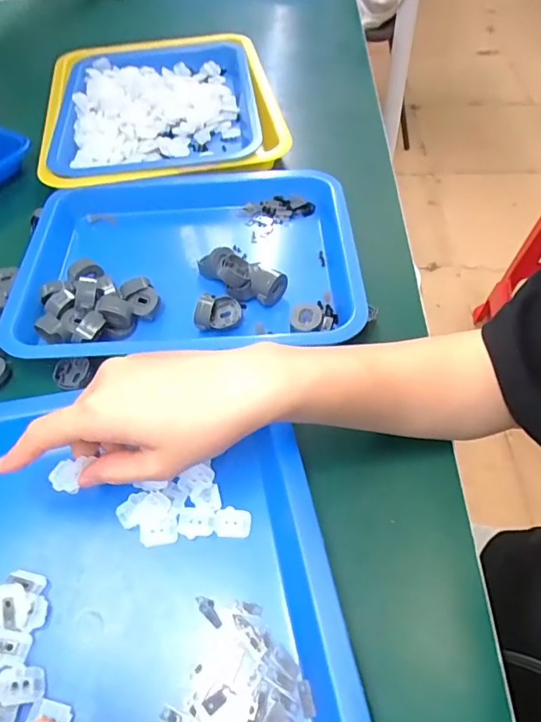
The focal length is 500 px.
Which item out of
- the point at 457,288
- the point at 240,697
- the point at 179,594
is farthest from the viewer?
the point at 457,288

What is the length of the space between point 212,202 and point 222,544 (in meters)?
0.340

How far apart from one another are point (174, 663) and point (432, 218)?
163.3 centimetres

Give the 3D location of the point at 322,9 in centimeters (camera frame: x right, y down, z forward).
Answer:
(9.1, -62.0, 88.0)

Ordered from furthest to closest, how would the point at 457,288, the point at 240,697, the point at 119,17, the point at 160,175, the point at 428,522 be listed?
the point at 457,288, the point at 119,17, the point at 160,175, the point at 428,522, the point at 240,697

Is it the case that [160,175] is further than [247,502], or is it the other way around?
[160,175]

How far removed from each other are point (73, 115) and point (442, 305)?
110.3cm

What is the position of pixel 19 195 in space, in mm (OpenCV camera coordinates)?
(-275, -181, 548)

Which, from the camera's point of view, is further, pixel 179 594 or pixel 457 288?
pixel 457 288

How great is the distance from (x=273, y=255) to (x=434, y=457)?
0.756ft

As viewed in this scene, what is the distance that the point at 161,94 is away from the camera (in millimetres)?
615

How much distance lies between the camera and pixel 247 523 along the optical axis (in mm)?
299

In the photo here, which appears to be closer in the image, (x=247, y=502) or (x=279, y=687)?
(x=279, y=687)

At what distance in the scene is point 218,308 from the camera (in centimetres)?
39.9

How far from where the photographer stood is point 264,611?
27.3 cm

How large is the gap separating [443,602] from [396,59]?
1.239 meters

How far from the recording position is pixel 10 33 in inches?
35.07

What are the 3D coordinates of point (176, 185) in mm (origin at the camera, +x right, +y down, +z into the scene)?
(-94, -176, 500)

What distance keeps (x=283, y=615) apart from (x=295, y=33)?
2.757 feet

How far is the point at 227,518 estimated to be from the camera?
30.1 centimetres

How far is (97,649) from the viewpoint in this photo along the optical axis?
0.864ft

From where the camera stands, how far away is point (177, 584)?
0.282 metres

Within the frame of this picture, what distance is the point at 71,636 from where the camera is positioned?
0.878 feet
